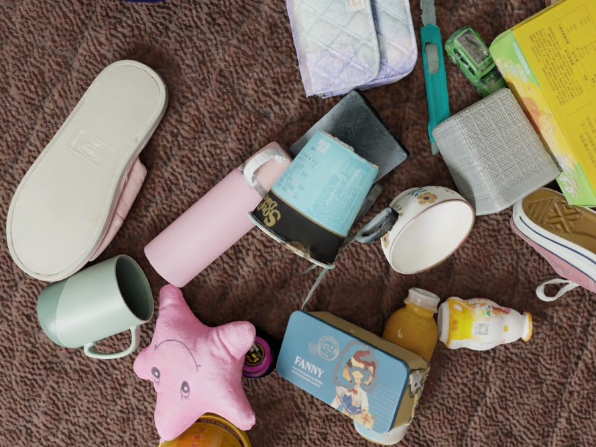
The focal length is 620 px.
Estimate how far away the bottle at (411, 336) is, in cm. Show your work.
Edge pixels: (426, 290), (375, 443)
Real span across the view ≈ 19.6 cm
Span in the image = √((426 − 375)² + (443 − 290)²) = 161 px
Distance = focal length × real span / span in the image = 620 × 19.6 / 161 = 75.5 cm
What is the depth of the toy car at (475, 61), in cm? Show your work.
Edge pixels: (454, 32), (494, 92)
Real span across the view ≈ 8.3 cm
Span in the image = √((494 − 454)² + (92 − 32)²) = 72 px
Distance = focal length × real span / span in the image = 620 × 8.3 / 72 = 71.5 cm
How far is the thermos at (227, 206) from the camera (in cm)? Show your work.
Edge pixels: (157, 272), (290, 157)
Real span across the view ≈ 20.3 cm
Span in the image = √((290 − 157)² + (272 − 157)²) = 176 px
Distance = focal length × real span / span in the image = 620 × 20.3 / 176 = 71.5 cm
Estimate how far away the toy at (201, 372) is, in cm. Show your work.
Edge pixels: (169, 284), (169, 440)
Real span across the view ≈ 18.3 cm
Span in the image = 440 − 284 = 156 px
Distance = focal length × real span / span in the image = 620 × 18.3 / 156 = 72.7 cm
